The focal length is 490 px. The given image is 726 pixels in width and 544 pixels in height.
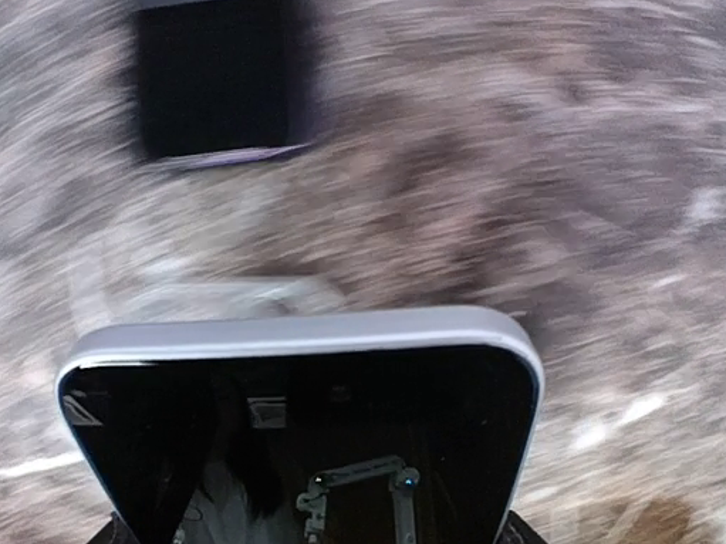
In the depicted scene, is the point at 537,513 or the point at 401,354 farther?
the point at 537,513

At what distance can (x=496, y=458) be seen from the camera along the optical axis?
0.07 m

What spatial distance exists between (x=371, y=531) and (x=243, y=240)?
0.12 meters

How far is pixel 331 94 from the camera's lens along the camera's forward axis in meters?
0.17

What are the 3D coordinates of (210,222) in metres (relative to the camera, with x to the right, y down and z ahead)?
(-0.056, -0.019, 0.175)

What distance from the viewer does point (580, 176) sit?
17.6 centimetres

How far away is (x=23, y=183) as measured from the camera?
0.17 meters

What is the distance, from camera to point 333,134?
17.4 cm

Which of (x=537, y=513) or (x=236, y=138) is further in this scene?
(x=537, y=513)

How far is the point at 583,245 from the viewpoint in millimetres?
178

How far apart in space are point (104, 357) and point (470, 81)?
161 mm

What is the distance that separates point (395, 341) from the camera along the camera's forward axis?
0.212 ft

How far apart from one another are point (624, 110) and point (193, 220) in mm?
178

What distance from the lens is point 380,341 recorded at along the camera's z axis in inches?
2.54

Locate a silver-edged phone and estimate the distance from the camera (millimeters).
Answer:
(299,443), 75 millimeters

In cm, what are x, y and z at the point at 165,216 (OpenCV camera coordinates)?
(-7.5, -2.2, 17.4)

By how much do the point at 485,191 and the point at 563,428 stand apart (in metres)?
0.10

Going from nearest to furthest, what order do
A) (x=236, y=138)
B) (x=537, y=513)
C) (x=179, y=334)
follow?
(x=179, y=334), (x=236, y=138), (x=537, y=513)
